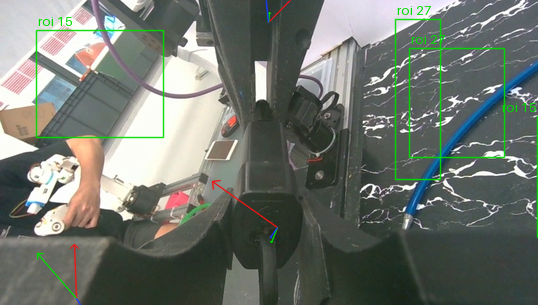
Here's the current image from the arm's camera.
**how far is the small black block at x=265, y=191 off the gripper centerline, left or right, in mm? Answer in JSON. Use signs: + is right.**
{"right_mm": 6}

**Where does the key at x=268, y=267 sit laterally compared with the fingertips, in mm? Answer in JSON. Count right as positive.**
{"right_mm": 7}

